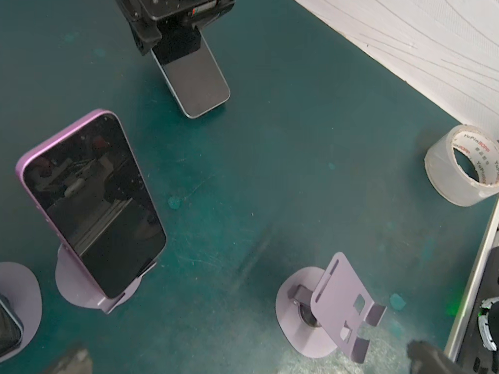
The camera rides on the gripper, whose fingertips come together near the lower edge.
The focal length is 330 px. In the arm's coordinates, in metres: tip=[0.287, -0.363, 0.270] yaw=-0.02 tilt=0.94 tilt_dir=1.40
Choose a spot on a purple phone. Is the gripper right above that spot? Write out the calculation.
Purple phone: at (79, 175)
Where the gripper would land: (191, 357)
Error right in the picture ≈ -0.089 m
Error up in the picture ≈ 0.103 m
Picture right, in the arm's axes = (cos(yaw), sin(yaw)) = (cos(-0.02), sin(-0.02)) = (1.000, -0.020)
Picture up, in the arm's axes = (-sin(yaw), cos(yaw)) = (0.020, 1.000)
Move = error right * picture right + error up * picture up = -0.089 * (1.000, -0.020) + 0.103 * (0.020, 1.000) = (-0.087, 0.105) m
Target = tip + move = (0.287, -0.363) + (-0.087, 0.105) = (0.200, -0.258) m
Distance to move = sqrt((-0.087)^2 + 0.105^2) = 0.136 m
Lined up (within 0.02 m)? 0.136 >= 0.02, so no
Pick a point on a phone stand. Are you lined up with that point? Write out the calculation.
Phone stand: at (322, 302)
Where the gripper would land: (191, 357)
Error right in the picture ≈ 0.101 m
Error up in the picture ≈ 0.037 m
Picture right, in the arm's axes = (cos(yaw), sin(yaw)) = (cos(-0.02), sin(-0.02)) = (1.000, -0.020)
Picture up, in the arm's axes = (-sin(yaw), cos(yaw)) = (0.020, 1.000)
Move = error right * picture right + error up * picture up = 0.101 * (1.000, -0.020) + 0.037 * (0.020, 1.000) = (0.102, 0.035) m
Target = tip + move = (0.287, -0.363) + (0.102, 0.035) = (0.389, -0.328) m
Distance to move = sqrt(0.102^2 + 0.035^2) = 0.108 m
Lined up (within 0.02 m)? 0.108 >= 0.02, so no
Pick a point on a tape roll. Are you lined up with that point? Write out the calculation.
Tape roll: at (460, 189)
Where the gripper would land: (191, 357)
Error right in the picture ≈ 0.336 m
Error up in the picture ≈ 0.178 m
Picture right, in the arm's axes = (cos(yaw), sin(yaw)) = (cos(-0.02), sin(-0.02)) = (1.000, -0.020)
Picture up, in the arm's axes = (-sin(yaw), cos(yaw)) = (0.020, 1.000)
Move = error right * picture right + error up * picture up = 0.336 * (1.000, -0.020) + 0.178 * (0.020, 1.000) = (0.340, 0.171) m
Target = tip + move = (0.287, -0.363) + (0.340, 0.171) = (0.627, -0.192) m
Distance to move = sqrt(0.340^2 + 0.171^2) = 0.381 m
Lined up (within 0.02 m)? 0.381 >= 0.02, so no
